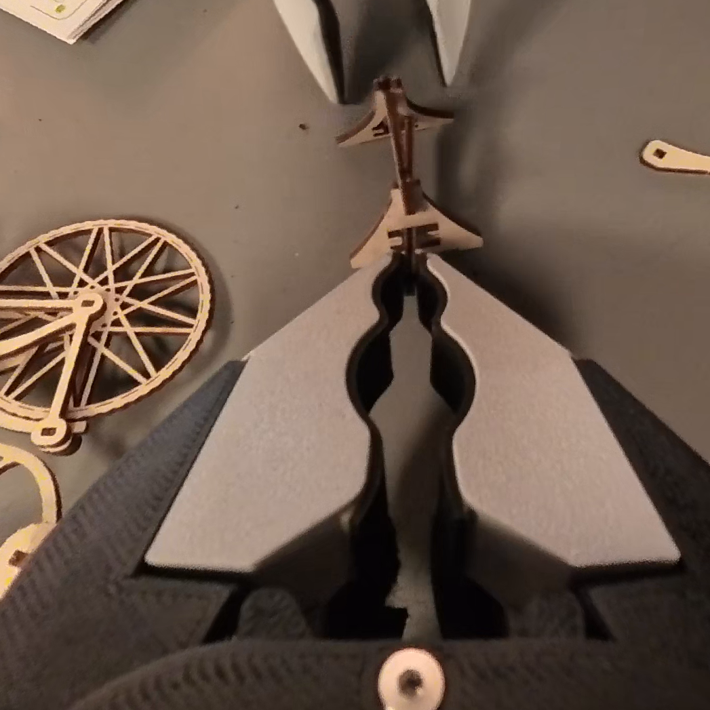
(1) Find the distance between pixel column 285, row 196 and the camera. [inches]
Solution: Roughly 7.1 in
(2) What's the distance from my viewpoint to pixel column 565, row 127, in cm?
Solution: Roughly 16.6 cm
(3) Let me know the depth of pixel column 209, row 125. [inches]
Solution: Roughly 7.7 in
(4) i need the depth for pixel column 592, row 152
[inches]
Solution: Roughly 6.4 in
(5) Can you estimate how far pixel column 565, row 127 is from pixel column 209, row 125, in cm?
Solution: Roughly 12.3 cm
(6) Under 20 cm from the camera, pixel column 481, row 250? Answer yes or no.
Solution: Yes
